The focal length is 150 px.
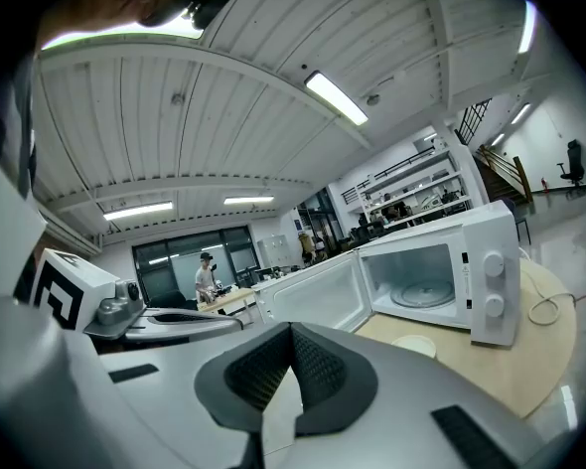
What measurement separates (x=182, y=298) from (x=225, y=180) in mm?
2216

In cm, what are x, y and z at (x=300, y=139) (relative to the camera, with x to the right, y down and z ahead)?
(12.9, -164.8, 240.5)

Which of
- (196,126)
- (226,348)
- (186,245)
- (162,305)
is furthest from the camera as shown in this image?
(186,245)

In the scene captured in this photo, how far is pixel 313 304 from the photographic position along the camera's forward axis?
1.274ft

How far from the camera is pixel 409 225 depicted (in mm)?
2450

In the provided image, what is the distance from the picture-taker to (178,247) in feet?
11.693

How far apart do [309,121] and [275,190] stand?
2.015 m

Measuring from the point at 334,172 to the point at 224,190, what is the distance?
2726mm

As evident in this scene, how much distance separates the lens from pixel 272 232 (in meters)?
4.806

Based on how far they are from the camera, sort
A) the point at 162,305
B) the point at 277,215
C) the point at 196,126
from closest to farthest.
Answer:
the point at 162,305
the point at 196,126
the point at 277,215

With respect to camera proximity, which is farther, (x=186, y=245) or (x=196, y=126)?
(x=186, y=245)

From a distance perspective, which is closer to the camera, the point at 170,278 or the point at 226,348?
the point at 226,348

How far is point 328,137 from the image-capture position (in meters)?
2.522

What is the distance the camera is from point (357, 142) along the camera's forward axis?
2.867 metres

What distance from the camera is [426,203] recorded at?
2.186 m

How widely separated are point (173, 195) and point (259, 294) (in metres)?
3.199

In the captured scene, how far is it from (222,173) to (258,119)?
122.4 cm

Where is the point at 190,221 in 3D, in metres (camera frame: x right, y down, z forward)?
(-2.775, -0.403, 3.619)

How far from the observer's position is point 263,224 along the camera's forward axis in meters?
4.795

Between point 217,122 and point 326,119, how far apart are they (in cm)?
160.1

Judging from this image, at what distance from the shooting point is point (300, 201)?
4683 mm

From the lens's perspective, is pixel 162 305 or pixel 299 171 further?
pixel 299 171

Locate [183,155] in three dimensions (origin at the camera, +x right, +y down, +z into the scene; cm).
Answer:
(-157.0, -117.0, 177.6)
